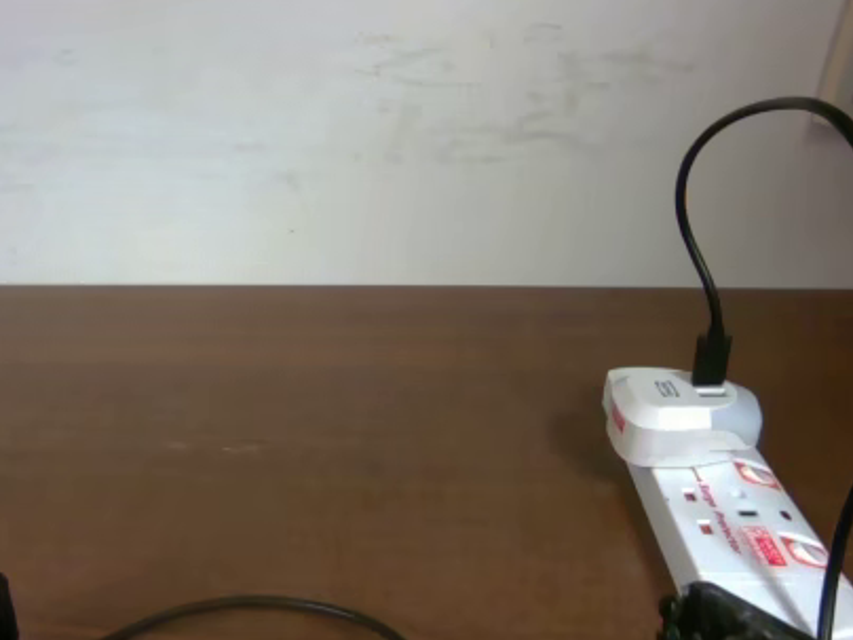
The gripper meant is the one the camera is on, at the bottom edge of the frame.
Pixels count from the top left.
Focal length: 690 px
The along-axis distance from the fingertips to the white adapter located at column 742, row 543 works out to 17.0 cm.
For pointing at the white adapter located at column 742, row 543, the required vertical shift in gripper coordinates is down.
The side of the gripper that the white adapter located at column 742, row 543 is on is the right.
